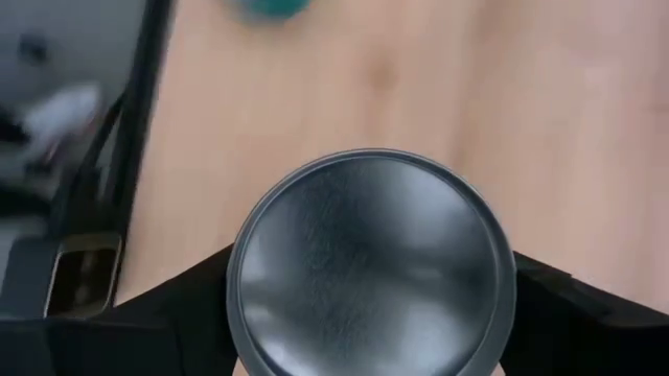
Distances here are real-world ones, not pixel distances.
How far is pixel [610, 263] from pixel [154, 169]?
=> 29.6 cm
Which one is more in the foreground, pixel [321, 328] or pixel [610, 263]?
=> Pixel [321, 328]
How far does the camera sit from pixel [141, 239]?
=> 21.3 cm
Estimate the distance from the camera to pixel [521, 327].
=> 7.7 cm
